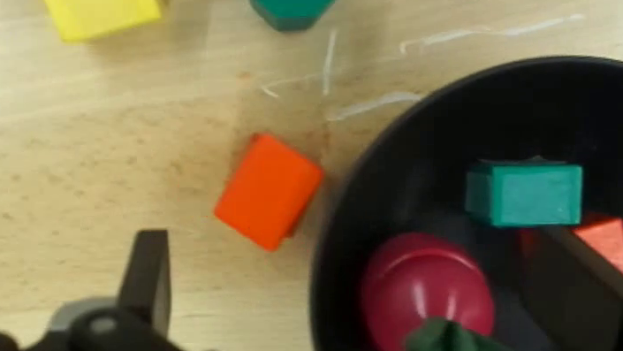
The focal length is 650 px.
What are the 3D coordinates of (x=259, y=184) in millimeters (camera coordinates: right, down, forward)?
(-20, 3, 242)

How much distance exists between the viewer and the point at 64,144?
11.14 inches

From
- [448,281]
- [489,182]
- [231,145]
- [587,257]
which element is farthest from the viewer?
[231,145]

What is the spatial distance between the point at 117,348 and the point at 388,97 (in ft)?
0.69

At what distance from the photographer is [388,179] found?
0.27 m

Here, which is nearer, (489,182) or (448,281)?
(448,281)

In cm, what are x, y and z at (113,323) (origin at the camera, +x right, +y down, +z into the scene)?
(-3.4, 2.5, 10.8)

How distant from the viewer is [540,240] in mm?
161

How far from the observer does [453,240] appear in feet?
0.97

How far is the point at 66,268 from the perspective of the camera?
0.29 m

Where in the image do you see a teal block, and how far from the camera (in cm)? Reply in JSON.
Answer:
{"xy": [524, 194], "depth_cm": 26.1}

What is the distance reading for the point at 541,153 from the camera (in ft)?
0.96

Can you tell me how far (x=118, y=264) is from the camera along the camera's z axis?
29.0cm

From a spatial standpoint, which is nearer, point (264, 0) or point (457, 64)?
point (264, 0)

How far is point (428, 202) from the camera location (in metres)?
0.29

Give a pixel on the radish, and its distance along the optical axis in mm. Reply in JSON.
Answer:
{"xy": [427, 289], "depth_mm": 242}

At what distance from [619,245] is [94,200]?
219mm

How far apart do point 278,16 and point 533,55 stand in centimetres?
11.6

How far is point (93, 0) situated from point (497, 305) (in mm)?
216
